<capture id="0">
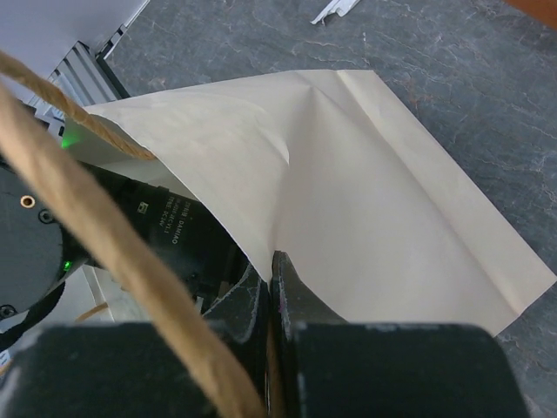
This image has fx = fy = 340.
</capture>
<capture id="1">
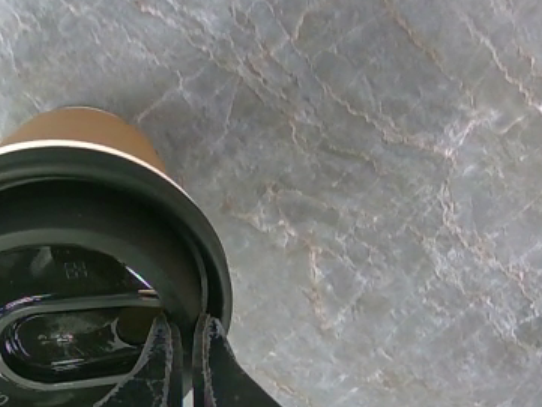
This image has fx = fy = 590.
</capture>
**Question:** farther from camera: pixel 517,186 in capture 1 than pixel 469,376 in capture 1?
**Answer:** No

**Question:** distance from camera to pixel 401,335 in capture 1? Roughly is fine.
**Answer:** 307 millimeters.

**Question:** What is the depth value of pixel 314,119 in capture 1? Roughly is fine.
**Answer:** About 247 millimeters.

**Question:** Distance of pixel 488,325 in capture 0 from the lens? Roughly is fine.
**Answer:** Depth: 326 millimeters.

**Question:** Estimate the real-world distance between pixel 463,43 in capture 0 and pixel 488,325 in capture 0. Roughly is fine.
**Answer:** Around 320 millimeters, point to point.

